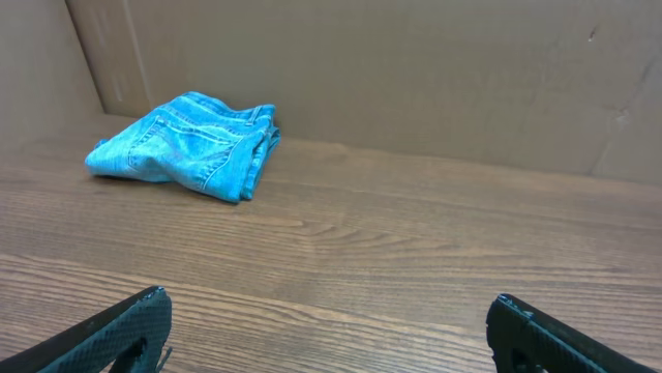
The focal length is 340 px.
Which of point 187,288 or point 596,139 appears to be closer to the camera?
point 187,288

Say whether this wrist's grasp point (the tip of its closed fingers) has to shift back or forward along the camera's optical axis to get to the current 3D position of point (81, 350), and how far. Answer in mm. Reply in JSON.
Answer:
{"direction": "back", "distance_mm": 33}

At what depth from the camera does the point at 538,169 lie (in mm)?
585

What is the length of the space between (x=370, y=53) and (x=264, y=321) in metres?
0.422

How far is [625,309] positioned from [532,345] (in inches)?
13.88

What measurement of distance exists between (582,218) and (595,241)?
5.5cm

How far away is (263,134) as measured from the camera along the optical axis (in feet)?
1.576

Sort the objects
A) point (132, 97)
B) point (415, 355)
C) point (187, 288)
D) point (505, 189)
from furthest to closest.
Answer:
point (132, 97) → point (505, 189) → point (187, 288) → point (415, 355)

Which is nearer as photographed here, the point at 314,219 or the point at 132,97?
the point at 314,219

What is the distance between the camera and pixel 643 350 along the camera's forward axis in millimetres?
285

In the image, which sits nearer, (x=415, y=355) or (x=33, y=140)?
(x=415, y=355)

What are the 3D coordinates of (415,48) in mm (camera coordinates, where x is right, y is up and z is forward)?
(127, 213, 513)

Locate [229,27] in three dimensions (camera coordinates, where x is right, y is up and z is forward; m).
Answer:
(-0.166, 0.258, 0.539)

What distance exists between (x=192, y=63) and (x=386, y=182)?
39.3 cm

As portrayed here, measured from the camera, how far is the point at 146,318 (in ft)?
0.273

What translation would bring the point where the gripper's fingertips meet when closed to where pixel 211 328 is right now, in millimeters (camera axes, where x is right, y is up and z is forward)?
(-97, -81, 176)

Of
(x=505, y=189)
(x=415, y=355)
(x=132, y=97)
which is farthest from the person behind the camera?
(x=132, y=97)

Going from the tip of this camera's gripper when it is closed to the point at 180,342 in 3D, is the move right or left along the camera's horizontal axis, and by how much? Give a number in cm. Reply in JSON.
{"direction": "left", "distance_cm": 11.7}

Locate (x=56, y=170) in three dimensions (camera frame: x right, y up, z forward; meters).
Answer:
(-0.387, 0.024, 0.466)

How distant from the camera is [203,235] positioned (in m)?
0.370

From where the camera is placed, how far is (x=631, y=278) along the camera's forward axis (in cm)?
36.1

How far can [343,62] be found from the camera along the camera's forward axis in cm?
54.0

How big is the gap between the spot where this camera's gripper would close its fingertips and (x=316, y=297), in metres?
0.224

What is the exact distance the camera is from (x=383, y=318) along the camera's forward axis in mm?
293

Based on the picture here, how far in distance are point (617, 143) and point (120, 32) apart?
2.806 feet

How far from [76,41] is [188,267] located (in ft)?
1.750

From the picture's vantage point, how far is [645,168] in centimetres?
55.9
